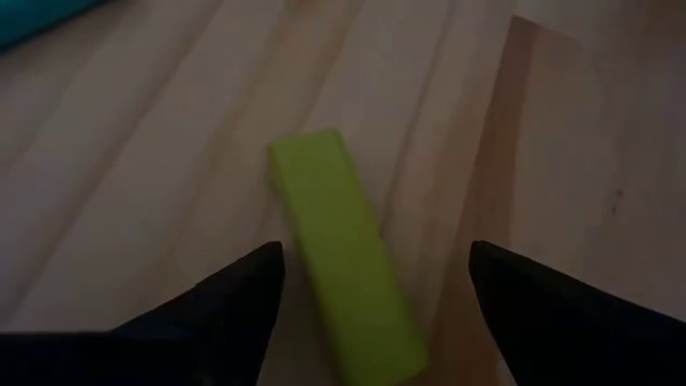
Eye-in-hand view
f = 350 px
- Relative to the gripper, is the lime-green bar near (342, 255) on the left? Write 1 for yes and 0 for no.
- 1
